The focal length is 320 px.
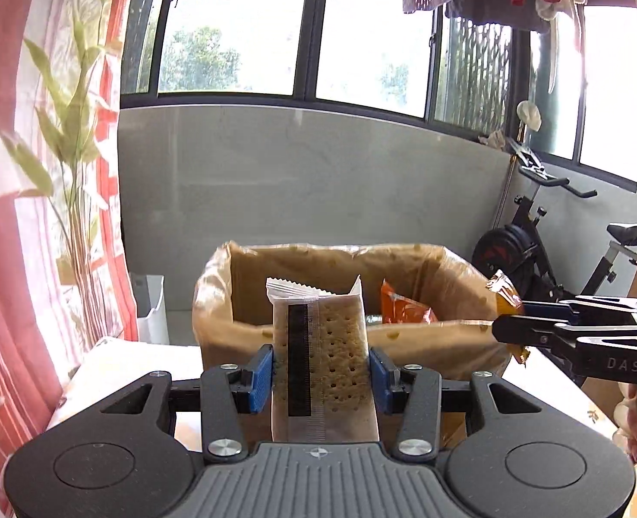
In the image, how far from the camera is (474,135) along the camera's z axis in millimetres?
1783

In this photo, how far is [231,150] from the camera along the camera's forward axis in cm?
132.3

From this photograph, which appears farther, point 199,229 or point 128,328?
point 199,229

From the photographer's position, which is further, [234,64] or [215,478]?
[234,64]

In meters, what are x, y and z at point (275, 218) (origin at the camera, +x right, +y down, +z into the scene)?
(-0.201, -0.189, 1.500)

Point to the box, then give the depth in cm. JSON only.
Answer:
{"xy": [435, 336], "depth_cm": 24.0}

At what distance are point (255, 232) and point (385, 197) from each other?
684 mm

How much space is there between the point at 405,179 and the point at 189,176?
42.22 inches

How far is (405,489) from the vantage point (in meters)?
0.04

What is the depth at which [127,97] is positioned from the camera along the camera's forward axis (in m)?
1.15

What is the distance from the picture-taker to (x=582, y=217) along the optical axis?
1.32 metres

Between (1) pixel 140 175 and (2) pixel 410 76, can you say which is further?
(2) pixel 410 76

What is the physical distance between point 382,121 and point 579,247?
127.3 cm

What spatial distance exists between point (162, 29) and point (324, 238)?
134.4 centimetres

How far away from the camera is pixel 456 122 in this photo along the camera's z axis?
1.77 metres

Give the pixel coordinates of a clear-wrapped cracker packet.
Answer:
[322, 364]

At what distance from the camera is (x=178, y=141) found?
1240mm

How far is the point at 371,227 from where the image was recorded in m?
1.68

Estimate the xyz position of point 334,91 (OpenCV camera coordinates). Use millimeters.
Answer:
(79, -861, 1499)

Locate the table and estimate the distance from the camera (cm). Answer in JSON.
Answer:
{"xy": [124, 364], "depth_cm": 45.6}
